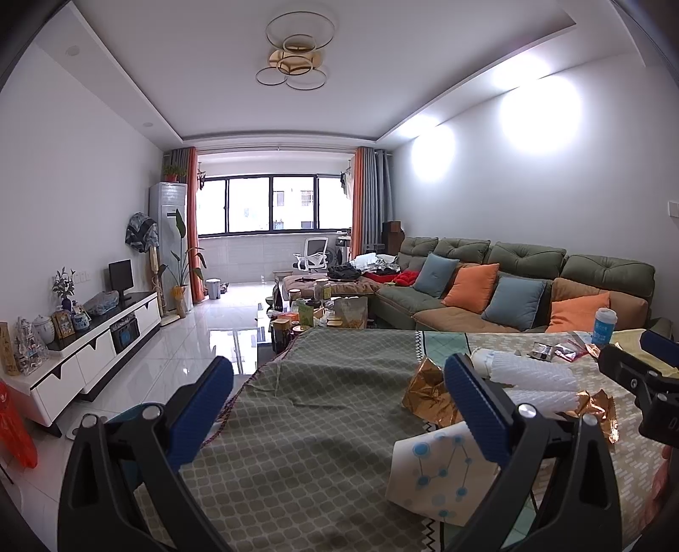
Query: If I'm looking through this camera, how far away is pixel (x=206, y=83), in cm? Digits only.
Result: 162.3
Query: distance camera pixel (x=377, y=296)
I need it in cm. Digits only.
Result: 240.4
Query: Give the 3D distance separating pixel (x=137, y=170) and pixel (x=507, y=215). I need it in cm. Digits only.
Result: 398.0
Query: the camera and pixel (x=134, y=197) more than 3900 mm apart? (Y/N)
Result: N
